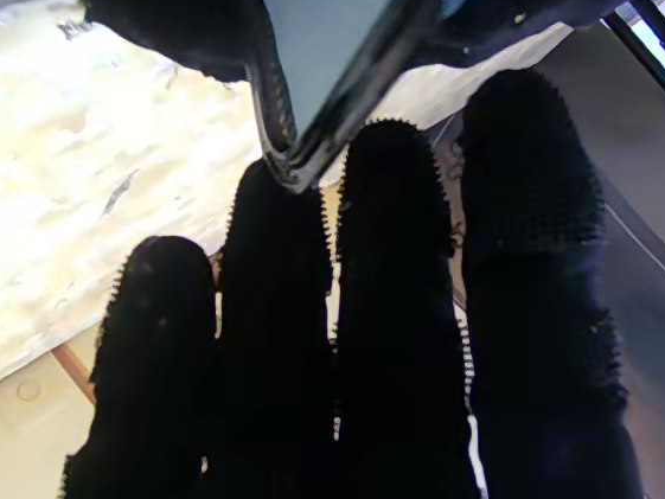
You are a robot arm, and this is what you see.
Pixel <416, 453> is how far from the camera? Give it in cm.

8.6

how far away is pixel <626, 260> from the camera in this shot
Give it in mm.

775

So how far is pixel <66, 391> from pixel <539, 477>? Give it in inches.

18.1

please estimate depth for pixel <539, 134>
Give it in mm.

87

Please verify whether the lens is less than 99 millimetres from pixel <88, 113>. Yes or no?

No

